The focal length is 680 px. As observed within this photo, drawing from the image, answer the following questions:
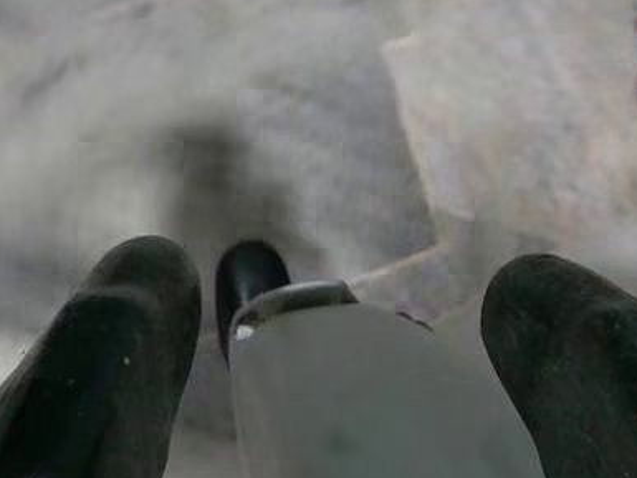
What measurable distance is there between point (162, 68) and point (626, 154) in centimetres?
45.2

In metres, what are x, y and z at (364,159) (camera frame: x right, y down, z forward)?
(0.043, -0.075, 0.639)

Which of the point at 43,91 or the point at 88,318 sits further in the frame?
the point at 43,91

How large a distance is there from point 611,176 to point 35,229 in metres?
0.55

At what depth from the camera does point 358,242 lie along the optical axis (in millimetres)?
638

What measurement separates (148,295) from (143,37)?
1.935 feet

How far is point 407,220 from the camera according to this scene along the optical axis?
643 millimetres

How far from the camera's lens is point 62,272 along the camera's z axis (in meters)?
0.61

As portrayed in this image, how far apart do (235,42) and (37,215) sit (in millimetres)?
244

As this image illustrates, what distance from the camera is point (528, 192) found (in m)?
0.65

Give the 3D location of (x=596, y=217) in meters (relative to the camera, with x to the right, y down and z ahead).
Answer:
(0.268, -0.021, 0.660)

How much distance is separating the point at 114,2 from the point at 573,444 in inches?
24.70

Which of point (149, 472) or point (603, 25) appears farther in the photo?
point (603, 25)

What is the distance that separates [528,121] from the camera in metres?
0.66

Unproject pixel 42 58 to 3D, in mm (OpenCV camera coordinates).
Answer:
(-255, -166, 607)

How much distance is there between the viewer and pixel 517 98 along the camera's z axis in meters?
0.65

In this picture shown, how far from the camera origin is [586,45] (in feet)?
2.16

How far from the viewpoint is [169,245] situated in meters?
0.10

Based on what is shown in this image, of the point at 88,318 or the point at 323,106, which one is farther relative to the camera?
the point at 323,106

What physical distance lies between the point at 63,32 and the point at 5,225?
186 mm

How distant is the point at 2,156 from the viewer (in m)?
0.60
